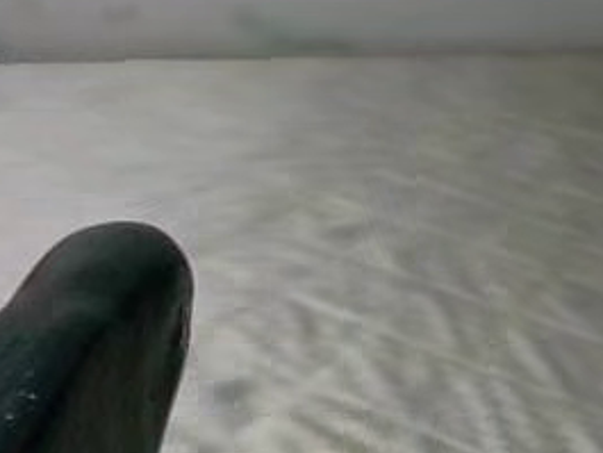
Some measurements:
Estimate the distance between the camera and the surface at (560, 192).
=> 101.7 cm
Calculate the distance from the surface at (306, 221) to the surface at (560, 192).
=> 29.8 cm
Of the two, the surface at (110, 246) and the surface at (428, 201), which one is farther back?
=> The surface at (428, 201)
Would you say the surface at (228, 399) or the surface at (306, 221) is farther from the camera?
=> The surface at (306, 221)
Under 200 cm from the camera, the surface at (387, 260)? (yes/no)
=> Yes
Tell me how far into the scene the surface at (422, 144) sits, measured from the camera.
=> 112.1 cm
Length of the straight line joining the surface at (228, 399) and the surface at (428, 201)?
=> 37.3 cm
